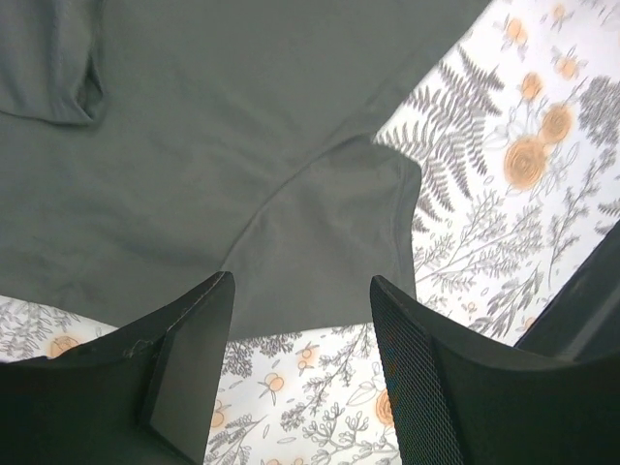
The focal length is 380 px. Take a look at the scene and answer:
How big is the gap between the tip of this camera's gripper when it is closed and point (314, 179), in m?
0.118

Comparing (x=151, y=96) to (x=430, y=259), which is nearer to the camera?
(x=151, y=96)

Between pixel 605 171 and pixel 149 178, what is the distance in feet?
1.197

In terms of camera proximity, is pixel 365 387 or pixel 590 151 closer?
pixel 365 387

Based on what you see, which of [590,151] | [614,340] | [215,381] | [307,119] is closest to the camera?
[215,381]

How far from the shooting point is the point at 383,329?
12.1cm

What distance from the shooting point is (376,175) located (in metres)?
0.263

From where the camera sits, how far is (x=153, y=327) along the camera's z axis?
8.9 cm

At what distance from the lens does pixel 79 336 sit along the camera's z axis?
23.0cm

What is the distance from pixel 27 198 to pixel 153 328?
175 millimetres

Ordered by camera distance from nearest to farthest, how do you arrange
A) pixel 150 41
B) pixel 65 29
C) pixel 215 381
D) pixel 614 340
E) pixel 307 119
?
pixel 215 381 → pixel 65 29 → pixel 150 41 → pixel 307 119 → pixel 614 340

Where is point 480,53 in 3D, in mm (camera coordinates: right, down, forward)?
(129, -131, 271)

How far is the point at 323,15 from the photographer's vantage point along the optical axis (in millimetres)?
236

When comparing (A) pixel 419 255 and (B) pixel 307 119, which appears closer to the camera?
(B) pixel 307 119

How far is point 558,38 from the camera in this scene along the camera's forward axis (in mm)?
286

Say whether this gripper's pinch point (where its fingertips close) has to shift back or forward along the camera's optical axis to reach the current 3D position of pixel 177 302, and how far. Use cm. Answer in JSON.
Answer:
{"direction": "back", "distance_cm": 4.1}

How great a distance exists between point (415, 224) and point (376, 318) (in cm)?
16.2

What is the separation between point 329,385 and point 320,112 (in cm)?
19.5

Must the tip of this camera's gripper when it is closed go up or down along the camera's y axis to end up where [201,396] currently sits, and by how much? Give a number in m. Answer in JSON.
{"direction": "down", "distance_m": 0.028}

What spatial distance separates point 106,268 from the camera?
8.93 inches

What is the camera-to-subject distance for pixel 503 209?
29.9cm

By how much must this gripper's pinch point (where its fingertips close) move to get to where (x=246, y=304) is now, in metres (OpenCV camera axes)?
(-0.036, 0.028, 0.105)

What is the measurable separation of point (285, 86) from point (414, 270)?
16.0 centimetres

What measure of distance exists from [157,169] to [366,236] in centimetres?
14.5

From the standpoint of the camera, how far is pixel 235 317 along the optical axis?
9.98 inches

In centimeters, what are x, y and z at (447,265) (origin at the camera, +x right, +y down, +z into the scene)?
(11.2, 2.3, 29.3)

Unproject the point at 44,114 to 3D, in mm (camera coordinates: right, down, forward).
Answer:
(-141, -66, 204)
